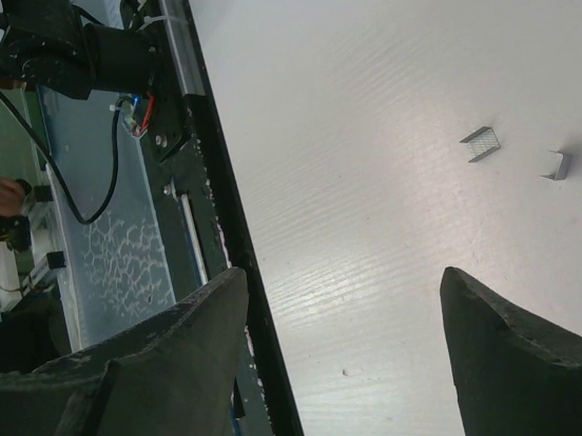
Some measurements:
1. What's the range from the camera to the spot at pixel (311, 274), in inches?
~13.6in.
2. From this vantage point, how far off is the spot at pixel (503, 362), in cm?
~8.6cm.
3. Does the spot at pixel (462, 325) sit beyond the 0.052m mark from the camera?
Yes.
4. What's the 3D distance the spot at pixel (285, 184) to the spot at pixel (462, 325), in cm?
~25.7cm.
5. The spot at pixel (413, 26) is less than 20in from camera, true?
Yes.
